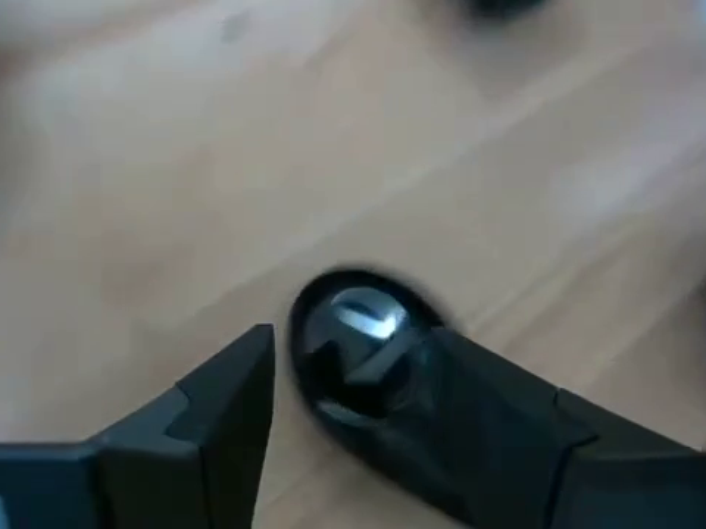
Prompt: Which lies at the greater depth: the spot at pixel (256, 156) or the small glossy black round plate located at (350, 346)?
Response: the spot at pixel (256, 156)

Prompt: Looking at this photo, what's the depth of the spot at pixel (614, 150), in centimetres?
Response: about 20 centimetres

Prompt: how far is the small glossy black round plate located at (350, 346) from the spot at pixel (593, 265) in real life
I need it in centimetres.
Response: about 11 centimetres

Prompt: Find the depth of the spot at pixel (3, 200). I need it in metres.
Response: about 0.12 metres

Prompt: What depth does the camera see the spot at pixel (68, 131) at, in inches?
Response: about 5 inches

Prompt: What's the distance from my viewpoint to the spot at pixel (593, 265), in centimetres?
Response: about 18 centimetres

